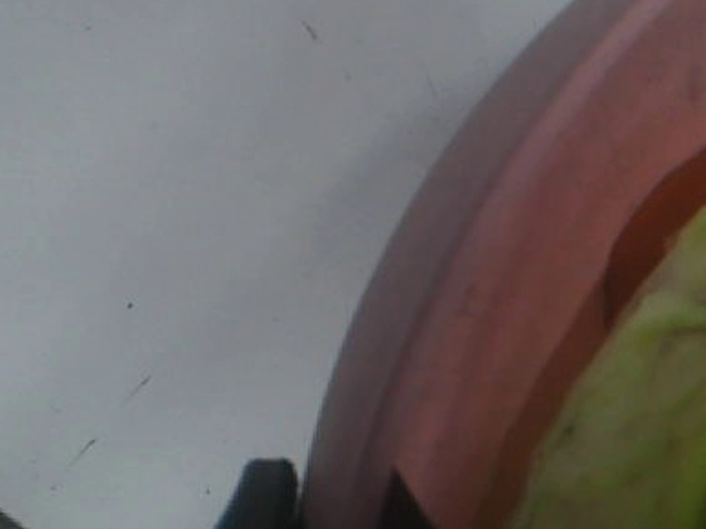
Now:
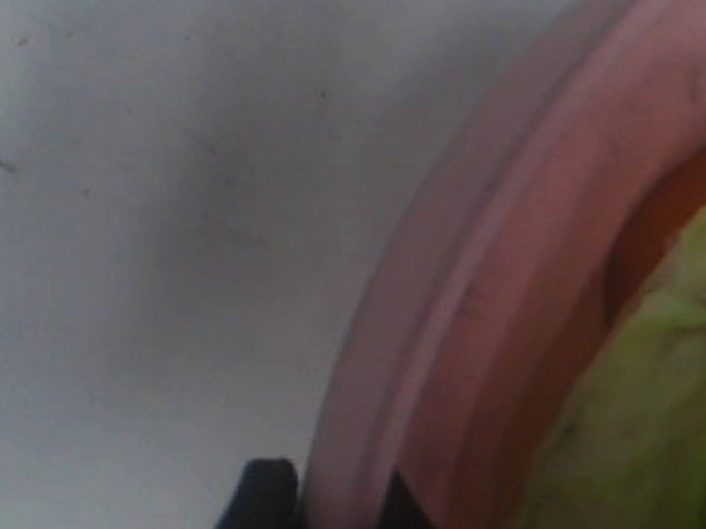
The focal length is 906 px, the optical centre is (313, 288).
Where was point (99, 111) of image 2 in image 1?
[359, 30]
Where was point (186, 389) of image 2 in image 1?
[327, 248]
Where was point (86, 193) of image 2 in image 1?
[327, 79]
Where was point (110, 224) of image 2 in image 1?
[331, 107]
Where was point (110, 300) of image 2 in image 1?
[308, 159]
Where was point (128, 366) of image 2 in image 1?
[298, 210]
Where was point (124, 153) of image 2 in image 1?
[362, 66]
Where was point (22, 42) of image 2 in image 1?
out of view
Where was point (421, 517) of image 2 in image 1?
on the gripper
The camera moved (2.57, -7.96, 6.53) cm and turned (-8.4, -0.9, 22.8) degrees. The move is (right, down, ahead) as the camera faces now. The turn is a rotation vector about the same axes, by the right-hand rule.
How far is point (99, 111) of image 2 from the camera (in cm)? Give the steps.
Match in image 1: (359, 30)
Lens distortion: small
With the camera's turn undone = (359, 30) rotated by (8.4, 0.9, -22.8) degrees = (239, -118)
Parallax in y = -118 - 111 = -229 px
Pixels from centre = -118 - 288 = -406 px
Depth = (focal length * move down - pixels from centre * move ahead) / parallax = (906 * (-7.96) - (-406) * 6.53) / (-229) = (-7211.76 - (-2651.18)) / (-229) = -4560.58 / (-229) = 19.9 cm
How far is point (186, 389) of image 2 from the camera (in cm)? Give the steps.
Match in image 1: (327, 248)
Lens distortion: small
With the camera's turn undone = (327, 248) rotated by (8.4, 0.9, -22.8) degrees = (298, 111)
Parallax in y = 111 - 389 = -278 px
Pixels from centre = 111 - 288 = -177 px
Depth = (focal length * move down - pixels from centre * move ahead) / parallax = (906 * (-7.96) - (-177) * 6.53) / (-278) = (-7211.76 - (-1155.81)) / (-278) = -6055.95 / (-278) = 21.8 cm
